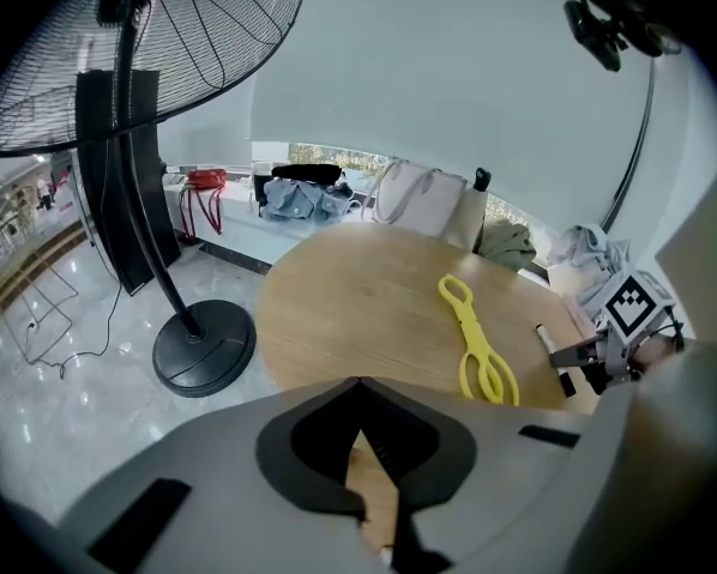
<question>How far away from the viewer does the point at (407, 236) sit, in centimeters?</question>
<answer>Around 45.0 cm</answer>
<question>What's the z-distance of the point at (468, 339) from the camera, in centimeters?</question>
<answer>Around 20.5 cm</answer>
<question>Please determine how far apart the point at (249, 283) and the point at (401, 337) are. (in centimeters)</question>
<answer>Around 86.2 cm</answer>
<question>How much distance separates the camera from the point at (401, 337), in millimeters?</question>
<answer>Around 200 mm</answer>
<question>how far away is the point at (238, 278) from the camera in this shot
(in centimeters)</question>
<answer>Around 82.8 cm</answer>
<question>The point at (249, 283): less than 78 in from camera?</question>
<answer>Yes</answer>
